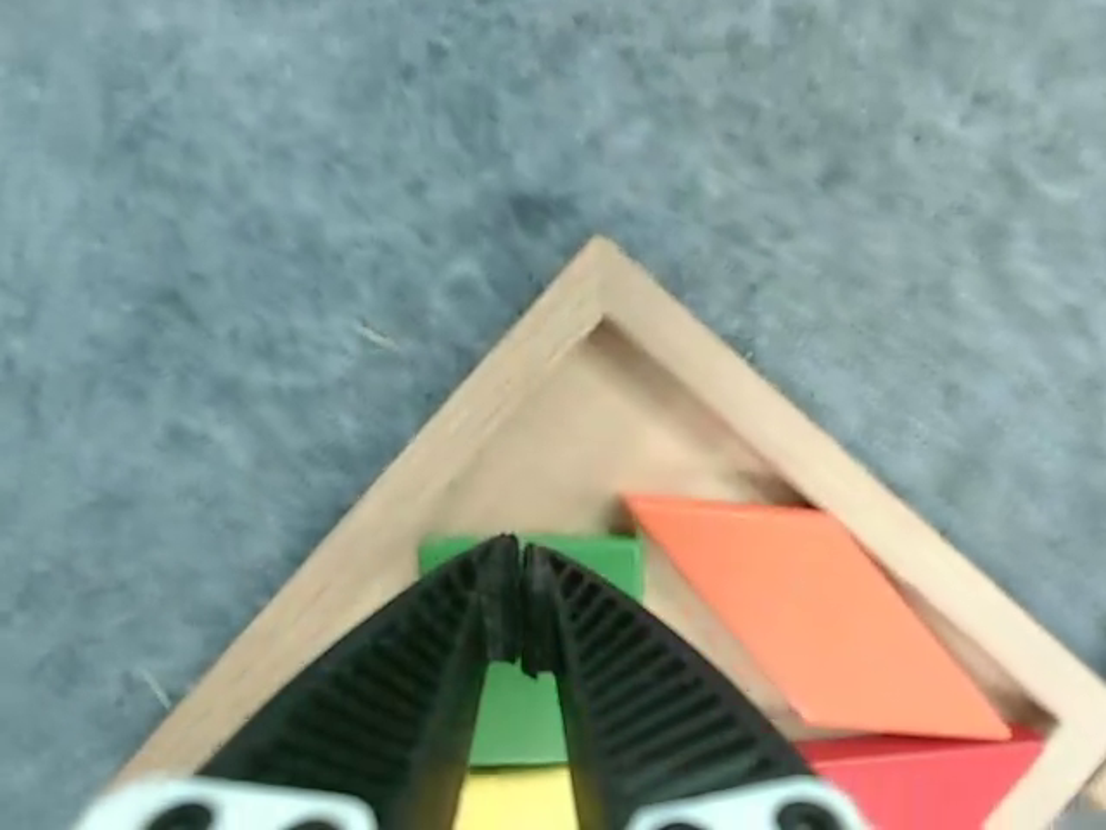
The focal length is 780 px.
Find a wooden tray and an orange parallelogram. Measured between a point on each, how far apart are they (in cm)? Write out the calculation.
Wooden tray: at (609, 396), depth ≈ 13.2 cm
Orange parallelogram: at (816, 612), depth ≈ 12.6 cm
Difference across the image ≈ 4.8 cm
Depth difference = 13.2 − 12.6 = 0.6 cm
Straight-line distance = √(difference across the image² + depth difference²) = √(4.8² + 0.6²) = 4.8 cm
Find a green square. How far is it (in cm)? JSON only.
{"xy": [521, 734], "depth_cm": 12.0}
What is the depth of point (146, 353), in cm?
12.9
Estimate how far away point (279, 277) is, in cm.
13.0
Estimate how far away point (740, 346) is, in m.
0.136
